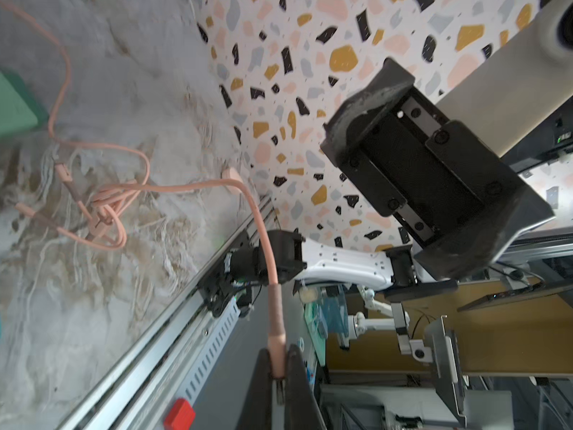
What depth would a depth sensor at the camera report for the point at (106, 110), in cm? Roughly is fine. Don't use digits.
thirty centimetres

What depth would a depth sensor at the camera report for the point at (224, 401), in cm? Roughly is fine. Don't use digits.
thirty-eight centimetres

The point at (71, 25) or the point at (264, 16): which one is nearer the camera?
the point at (71, 25)

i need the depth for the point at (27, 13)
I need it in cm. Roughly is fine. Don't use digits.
twenty-four centimetres

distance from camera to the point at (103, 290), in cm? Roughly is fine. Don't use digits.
twenty-five centimetres

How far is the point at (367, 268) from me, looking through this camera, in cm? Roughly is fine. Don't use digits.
forty-seven centimetres

